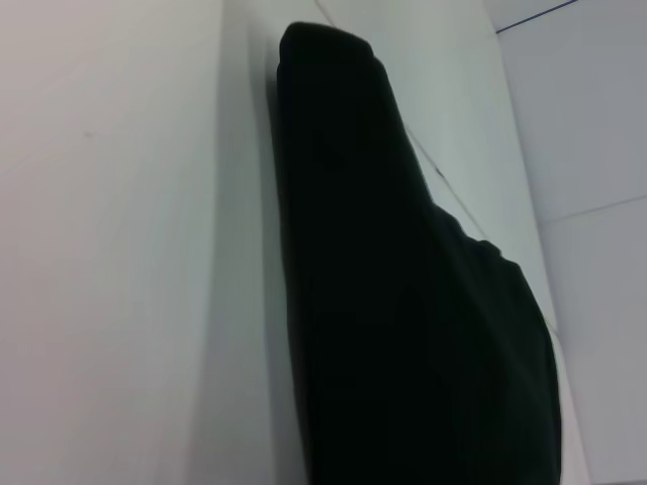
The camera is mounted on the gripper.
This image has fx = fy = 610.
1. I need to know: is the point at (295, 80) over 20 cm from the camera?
yes
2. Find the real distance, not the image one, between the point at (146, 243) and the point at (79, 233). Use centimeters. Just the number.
2.3
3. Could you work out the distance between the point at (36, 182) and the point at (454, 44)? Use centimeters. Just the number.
63.2
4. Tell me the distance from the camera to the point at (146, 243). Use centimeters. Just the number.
17.5
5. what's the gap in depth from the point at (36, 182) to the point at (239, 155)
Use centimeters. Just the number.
8.4
